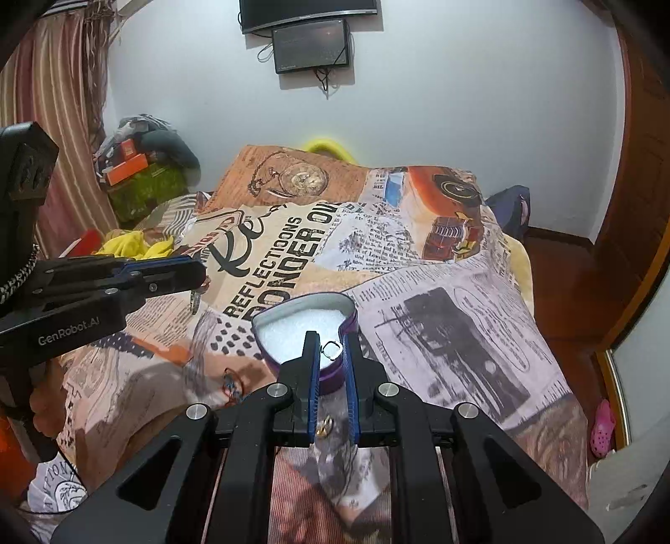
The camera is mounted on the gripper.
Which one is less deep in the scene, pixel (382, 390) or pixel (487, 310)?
Pixel (382, 390)

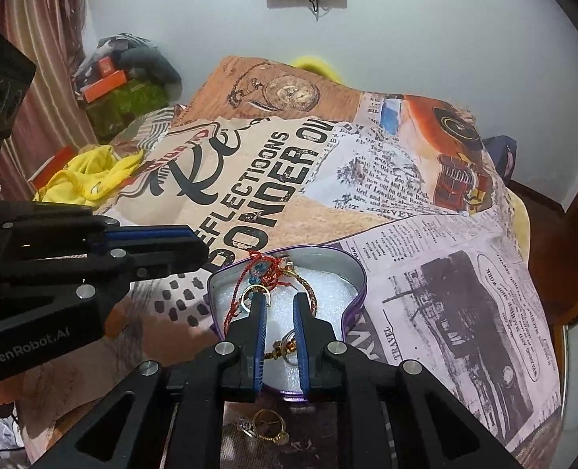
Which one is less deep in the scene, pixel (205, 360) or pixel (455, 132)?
Pixel (205, 360)

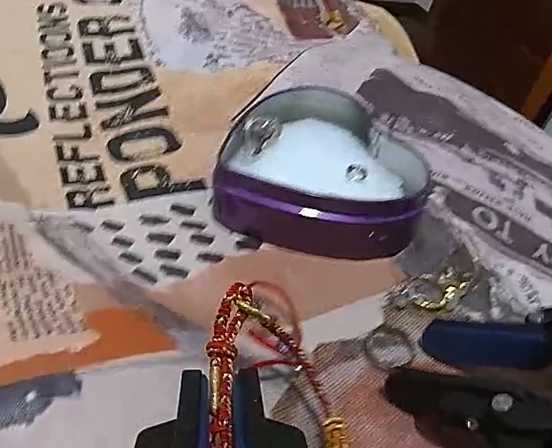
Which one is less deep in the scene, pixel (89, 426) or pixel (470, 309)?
Pixel (89, 426)

